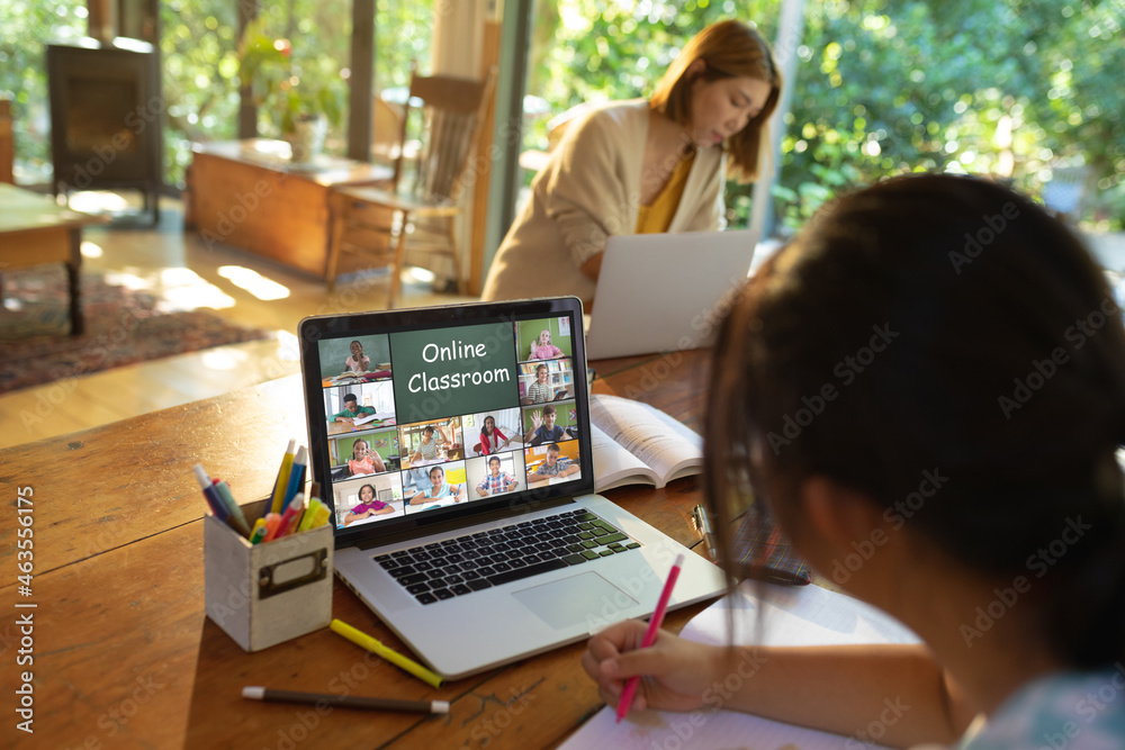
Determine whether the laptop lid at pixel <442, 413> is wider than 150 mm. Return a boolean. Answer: true
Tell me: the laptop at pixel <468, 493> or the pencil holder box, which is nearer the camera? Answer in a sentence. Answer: The nearer to the camera, of the laptop at pixel <468, 493> and the pencil holder box, is the pencil holder box.
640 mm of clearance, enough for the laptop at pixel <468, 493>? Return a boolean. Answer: true
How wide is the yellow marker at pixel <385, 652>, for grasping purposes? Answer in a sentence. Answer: Edge to edge, the yellow marker at pixel <385, 652> spans 10 mm.
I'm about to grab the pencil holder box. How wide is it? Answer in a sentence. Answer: The pencil holder box has a width of 110 mm.
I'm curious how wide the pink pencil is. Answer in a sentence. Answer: To fit around the pink pencil, the fingers should spread 8 mm.
